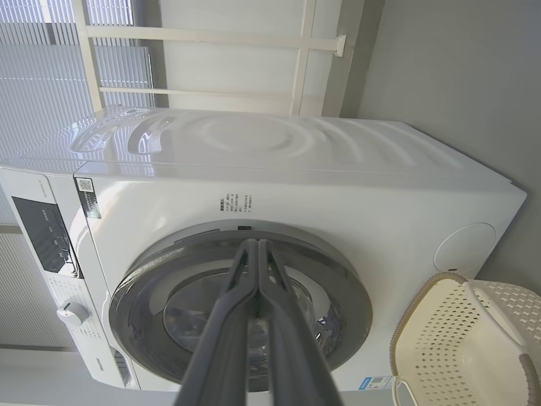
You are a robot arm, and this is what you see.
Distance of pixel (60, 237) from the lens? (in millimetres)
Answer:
Maybe 393 mm.
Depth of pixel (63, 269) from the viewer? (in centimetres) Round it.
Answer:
About 43 cm.
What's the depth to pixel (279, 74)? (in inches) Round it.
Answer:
It's 42 in away.
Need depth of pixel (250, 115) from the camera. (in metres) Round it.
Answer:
About 0.66 m from the camera.
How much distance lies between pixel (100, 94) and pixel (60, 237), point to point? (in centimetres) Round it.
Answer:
About 77 cm, straight-line.
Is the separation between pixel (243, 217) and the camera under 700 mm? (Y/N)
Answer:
Y.
